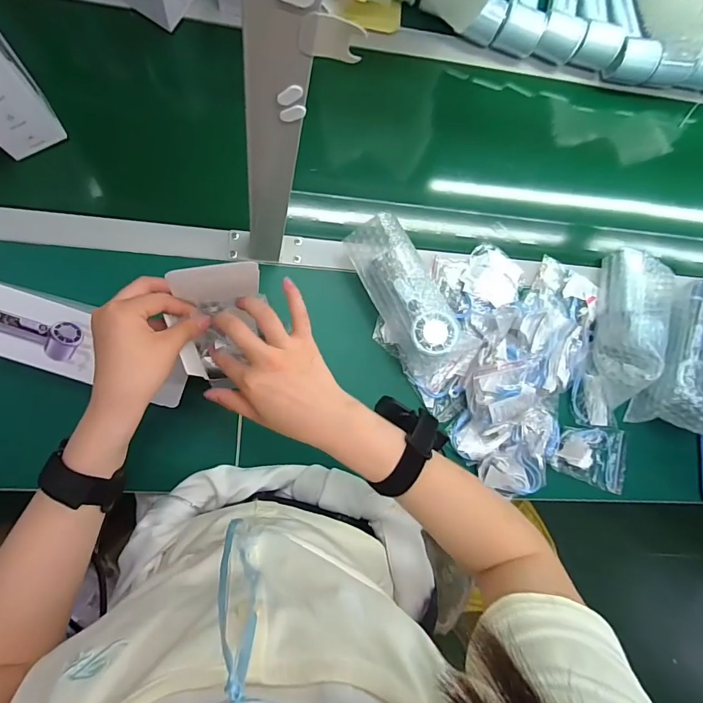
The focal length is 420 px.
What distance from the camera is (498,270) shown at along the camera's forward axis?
608 mm

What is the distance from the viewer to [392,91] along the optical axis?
0.776m

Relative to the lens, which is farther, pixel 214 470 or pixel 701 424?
pixel 701 424

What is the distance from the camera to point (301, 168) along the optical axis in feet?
3.094

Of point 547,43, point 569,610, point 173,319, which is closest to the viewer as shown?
point 569,610

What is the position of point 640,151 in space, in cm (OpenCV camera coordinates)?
(55.8, -39.2, 86.6)

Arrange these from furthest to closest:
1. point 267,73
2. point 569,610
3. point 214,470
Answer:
1. point 214,470
2. point 569,610
3. point 267,73

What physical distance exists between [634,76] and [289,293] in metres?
0.692

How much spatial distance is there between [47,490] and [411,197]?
92.0 cm

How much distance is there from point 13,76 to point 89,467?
437 millimetres

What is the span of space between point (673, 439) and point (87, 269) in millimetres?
943

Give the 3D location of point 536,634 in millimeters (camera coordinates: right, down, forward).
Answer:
(109, 169, 265)

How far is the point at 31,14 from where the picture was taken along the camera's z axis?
579mm

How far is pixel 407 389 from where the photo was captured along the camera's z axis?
1.903 ft

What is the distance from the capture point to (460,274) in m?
0.598

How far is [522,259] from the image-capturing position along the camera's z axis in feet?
2.076

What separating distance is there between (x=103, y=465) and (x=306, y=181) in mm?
845

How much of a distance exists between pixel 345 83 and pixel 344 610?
83.9 cm

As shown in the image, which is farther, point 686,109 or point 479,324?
point 686,109

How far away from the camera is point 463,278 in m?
0.598

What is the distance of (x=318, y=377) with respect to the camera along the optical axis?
34.4 centimetres

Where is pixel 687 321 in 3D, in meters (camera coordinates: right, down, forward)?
(0.461, -0.042, 0.624)

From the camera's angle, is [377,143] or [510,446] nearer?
[510,446]
